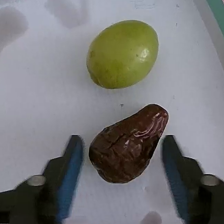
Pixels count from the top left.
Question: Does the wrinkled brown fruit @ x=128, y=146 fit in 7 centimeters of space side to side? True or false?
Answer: true

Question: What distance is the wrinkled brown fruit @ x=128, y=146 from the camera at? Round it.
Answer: Looks like 11 centimeters.

